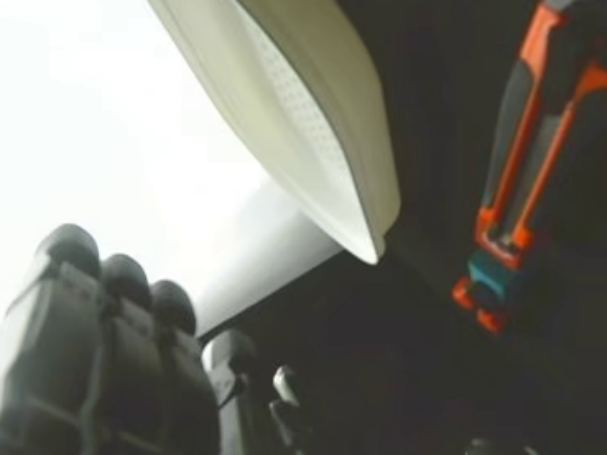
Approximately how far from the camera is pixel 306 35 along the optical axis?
0.24 metres

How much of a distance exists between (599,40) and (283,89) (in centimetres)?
33.2

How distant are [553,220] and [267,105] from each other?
1.023ft

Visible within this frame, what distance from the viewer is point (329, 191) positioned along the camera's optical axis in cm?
48.6

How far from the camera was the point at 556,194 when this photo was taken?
0.17m

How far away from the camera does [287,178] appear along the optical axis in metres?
0.51

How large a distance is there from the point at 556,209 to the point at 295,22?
127 millimetres

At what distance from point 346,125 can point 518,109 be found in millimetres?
108

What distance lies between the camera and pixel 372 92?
0.28 meters

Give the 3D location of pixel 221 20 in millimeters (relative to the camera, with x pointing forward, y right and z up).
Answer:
(382, -53, 134)

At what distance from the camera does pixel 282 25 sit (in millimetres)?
231

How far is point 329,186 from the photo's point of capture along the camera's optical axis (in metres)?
0.49

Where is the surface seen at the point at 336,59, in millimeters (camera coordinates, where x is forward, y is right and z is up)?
(254, 14, 73)

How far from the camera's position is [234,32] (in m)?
0.40

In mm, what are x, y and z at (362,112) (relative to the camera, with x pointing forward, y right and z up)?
(272, 28, 53)

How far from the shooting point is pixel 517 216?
198 millimetres
